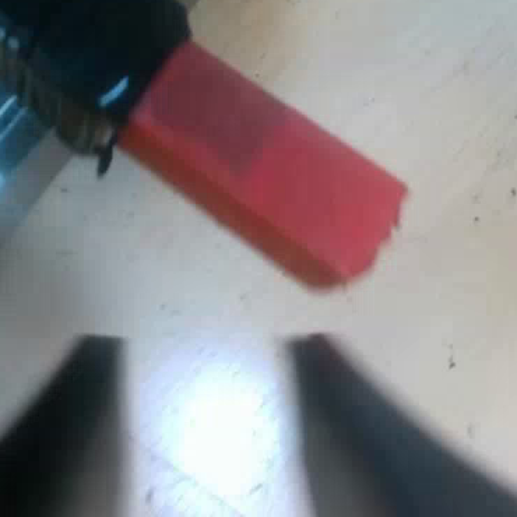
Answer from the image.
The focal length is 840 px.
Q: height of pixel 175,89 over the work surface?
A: 0.194 m
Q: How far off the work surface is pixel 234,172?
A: 0.191 m
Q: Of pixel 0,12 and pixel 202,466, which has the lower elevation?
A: pixel 202,466
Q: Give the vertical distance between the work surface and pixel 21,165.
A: 0.049 m
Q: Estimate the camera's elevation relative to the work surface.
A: 0.322 m
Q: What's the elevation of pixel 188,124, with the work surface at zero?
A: 0.192 m
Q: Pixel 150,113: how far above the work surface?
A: 0.191 m
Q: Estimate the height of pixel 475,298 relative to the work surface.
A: 0.000 m
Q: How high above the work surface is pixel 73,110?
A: 0.191 m
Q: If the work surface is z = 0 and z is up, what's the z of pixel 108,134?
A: 0.191 m
